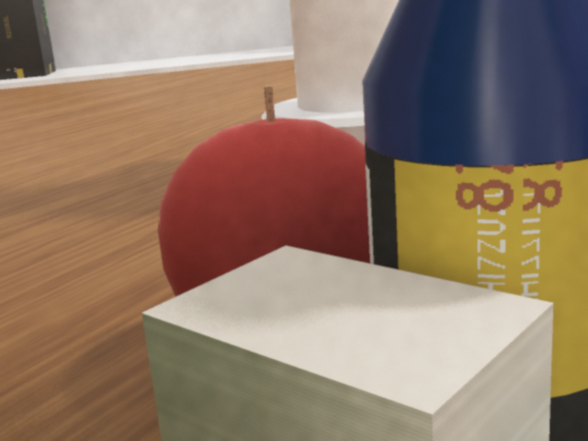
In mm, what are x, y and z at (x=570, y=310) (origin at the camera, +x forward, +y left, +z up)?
(130, -49, -16)

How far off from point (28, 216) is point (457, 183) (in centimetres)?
31.3

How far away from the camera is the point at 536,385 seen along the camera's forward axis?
115 mm

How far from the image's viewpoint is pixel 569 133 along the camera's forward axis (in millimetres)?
120

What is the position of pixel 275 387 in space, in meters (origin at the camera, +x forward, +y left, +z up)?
(0.107, 0.003, -0.024)

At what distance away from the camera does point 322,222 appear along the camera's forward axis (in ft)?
0.618

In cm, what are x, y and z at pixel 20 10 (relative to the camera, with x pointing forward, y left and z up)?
(105.8, 39.5, 30.4)

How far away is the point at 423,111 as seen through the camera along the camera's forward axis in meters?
0.125

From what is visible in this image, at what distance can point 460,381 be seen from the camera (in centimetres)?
9.5

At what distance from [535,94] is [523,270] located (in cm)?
3.0

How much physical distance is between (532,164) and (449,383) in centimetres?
4.4

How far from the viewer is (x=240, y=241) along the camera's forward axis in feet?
0.617

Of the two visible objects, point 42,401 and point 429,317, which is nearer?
point 429,317

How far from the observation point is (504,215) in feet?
0.408

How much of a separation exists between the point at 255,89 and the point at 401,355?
0.730 meters

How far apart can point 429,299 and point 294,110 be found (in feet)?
1.065

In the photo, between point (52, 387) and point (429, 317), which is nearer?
point (429, 317)

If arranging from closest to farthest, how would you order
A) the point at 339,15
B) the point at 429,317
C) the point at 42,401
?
the point at 429,317 → the point at 42,401 → the point at 339,15

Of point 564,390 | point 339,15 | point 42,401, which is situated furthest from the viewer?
point 339,15

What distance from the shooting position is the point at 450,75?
122 millimetres

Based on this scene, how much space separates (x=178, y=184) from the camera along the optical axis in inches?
8.04

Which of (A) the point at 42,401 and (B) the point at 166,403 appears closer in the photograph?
(B) the point at 166,403

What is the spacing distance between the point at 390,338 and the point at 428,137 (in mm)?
37
